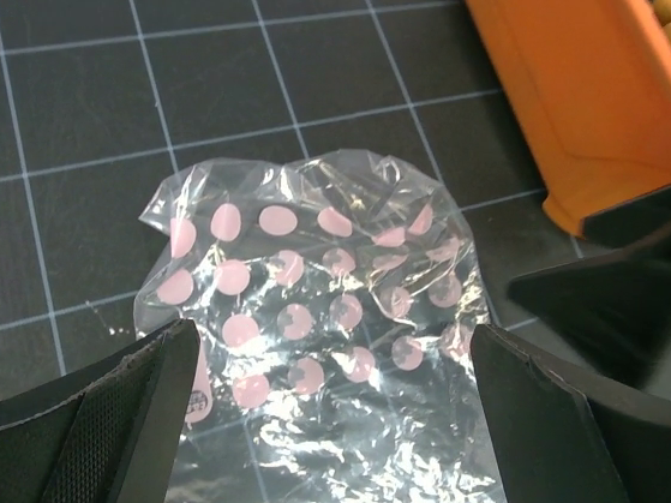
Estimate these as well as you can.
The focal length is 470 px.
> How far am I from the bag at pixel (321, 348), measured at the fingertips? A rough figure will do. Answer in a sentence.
The bag at pixel (321, 348) lies roughly 20 cm from the fingertips.
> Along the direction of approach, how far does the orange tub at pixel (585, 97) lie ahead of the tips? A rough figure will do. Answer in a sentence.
Only counting the approach direction, the orange tub at pixel (585, 97) is forward of the fingertip plane by 23 cm.
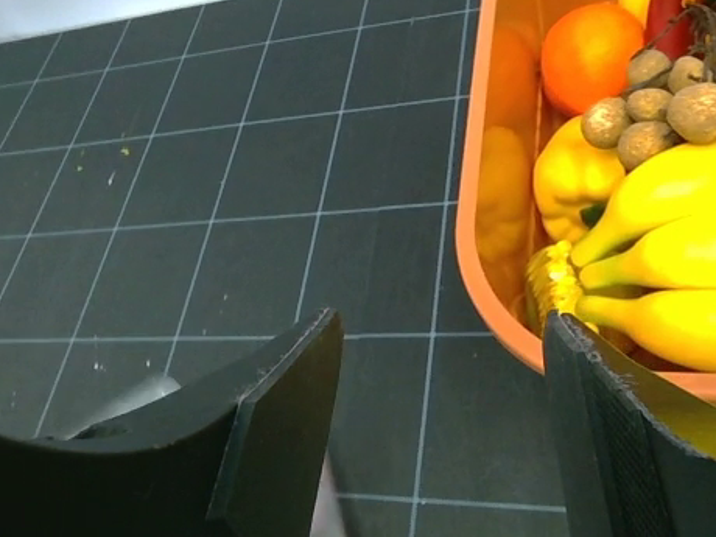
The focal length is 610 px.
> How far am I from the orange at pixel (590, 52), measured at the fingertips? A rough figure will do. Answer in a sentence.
The orange at pixel (590, 52) lies roughly 29 cm from the fingertips.
